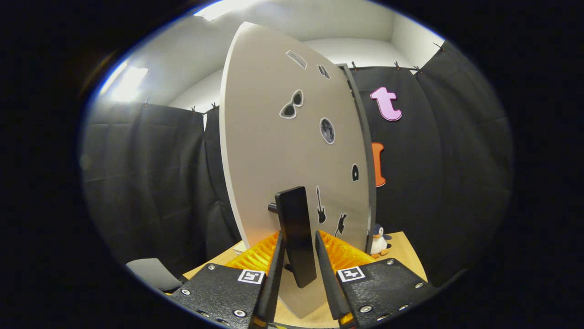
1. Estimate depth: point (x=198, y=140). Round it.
The camera is 1.17 m from point (x=198, y=140).
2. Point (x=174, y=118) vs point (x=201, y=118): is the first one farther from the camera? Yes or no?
No.
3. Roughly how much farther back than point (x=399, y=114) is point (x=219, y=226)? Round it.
About 0.37 m.
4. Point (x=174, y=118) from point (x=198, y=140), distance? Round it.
approx 0.36 m
